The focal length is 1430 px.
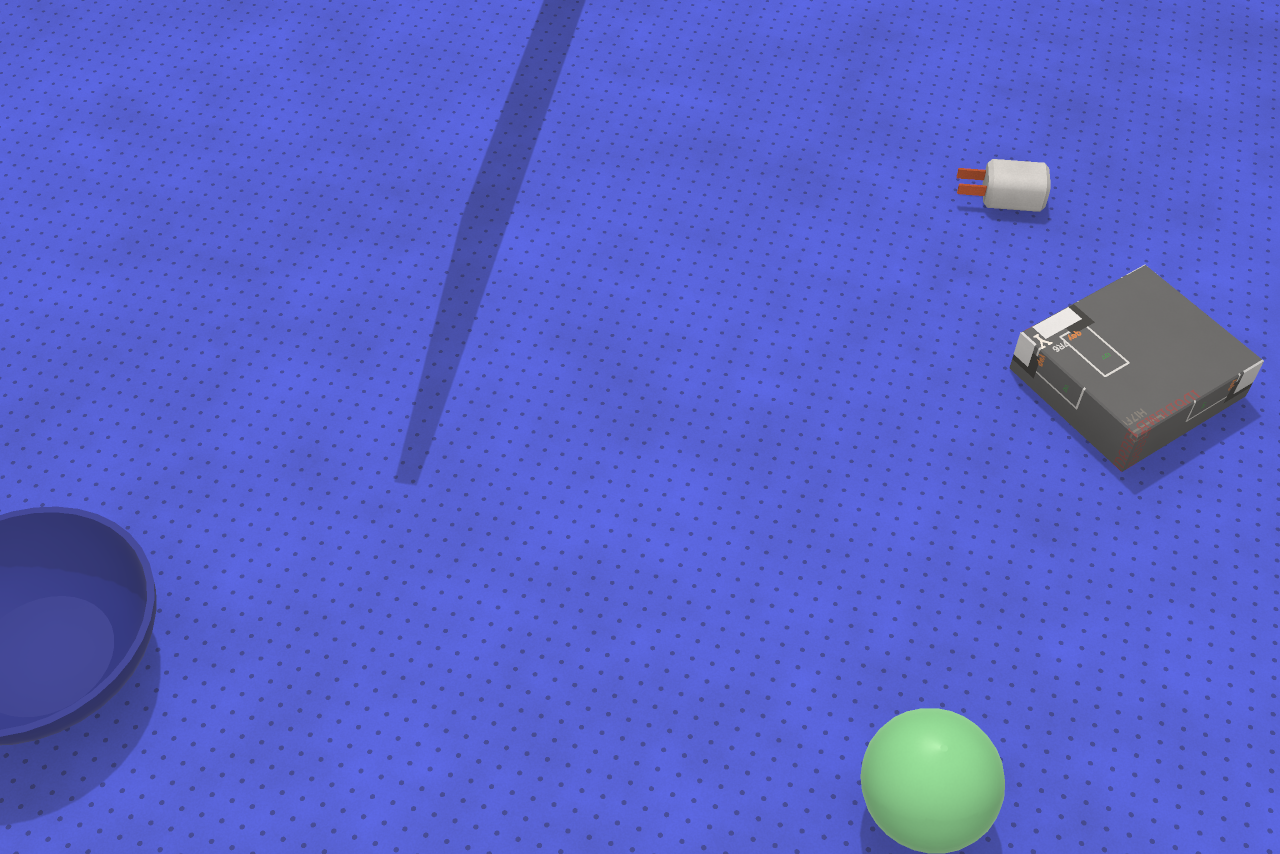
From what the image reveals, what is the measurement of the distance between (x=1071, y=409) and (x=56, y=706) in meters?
0.47

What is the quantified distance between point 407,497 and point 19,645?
17.5cm

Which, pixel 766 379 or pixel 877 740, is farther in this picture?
pixel 766 379

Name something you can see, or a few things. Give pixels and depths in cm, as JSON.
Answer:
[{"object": "charger", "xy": [1009, 184], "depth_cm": 76.3}]

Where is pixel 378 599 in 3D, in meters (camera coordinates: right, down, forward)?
(-0.114, 0.075, 0.625)

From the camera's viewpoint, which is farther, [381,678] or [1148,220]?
[1148,220]

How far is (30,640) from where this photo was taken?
0.61m

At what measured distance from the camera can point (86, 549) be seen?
61.9 centimetres

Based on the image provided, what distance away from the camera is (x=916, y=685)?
1.964 ft

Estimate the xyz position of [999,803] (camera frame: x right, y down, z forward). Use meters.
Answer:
(0.133, 0.139, 0.529)

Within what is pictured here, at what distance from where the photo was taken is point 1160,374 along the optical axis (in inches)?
26.35

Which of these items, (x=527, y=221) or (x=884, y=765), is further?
(x=527, y=221)

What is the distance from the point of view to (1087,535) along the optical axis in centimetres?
64.6

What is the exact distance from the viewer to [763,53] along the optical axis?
0.86 metres

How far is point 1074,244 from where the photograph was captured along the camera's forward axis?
2.502 ft

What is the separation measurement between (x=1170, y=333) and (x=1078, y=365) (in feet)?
0.17

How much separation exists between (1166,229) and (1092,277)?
5.9 cm

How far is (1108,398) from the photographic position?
660 millimetres
